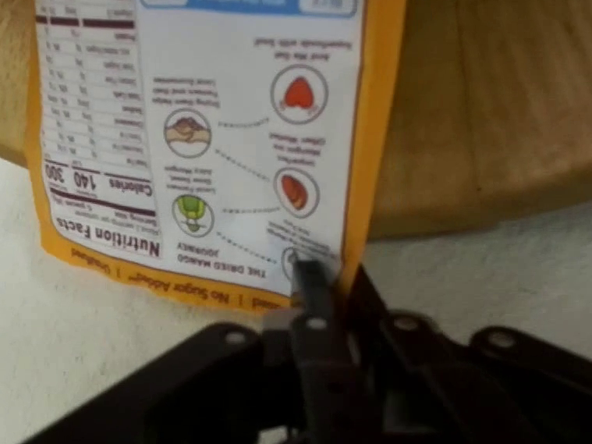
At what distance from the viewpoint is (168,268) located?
0.181 metres

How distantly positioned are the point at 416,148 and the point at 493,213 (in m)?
0.031

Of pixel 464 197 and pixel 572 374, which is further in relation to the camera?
pixel 464 197

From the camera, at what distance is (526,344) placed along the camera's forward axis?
4.91 inches

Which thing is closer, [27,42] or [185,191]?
[185,191]

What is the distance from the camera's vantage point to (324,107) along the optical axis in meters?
0.145

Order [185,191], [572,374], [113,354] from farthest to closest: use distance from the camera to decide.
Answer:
[113,354] → [185,191] → [572,374]

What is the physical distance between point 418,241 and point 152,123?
0.341 feet

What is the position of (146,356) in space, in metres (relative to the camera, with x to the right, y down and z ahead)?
(-0.067, 0.060, 0.249)

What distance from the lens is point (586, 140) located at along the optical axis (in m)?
0.150

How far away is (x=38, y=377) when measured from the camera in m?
0.280

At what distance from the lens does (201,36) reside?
150mm

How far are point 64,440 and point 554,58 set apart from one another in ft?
0.473

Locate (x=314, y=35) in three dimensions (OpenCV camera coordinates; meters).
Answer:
(0.004, -0.044, 0.140)

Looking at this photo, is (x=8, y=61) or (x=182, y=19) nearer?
(x=182, y=19)

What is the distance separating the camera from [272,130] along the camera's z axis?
0.152m

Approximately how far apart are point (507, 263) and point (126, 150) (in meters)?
0.124

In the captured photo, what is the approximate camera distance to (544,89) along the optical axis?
158mm

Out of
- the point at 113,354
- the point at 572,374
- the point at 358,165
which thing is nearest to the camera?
the point at 572,374

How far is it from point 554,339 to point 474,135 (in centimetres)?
6.2

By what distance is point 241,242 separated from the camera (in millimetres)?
168

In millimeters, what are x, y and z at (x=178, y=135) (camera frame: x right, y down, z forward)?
(-34, -25, 162)

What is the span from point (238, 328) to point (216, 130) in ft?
0.200
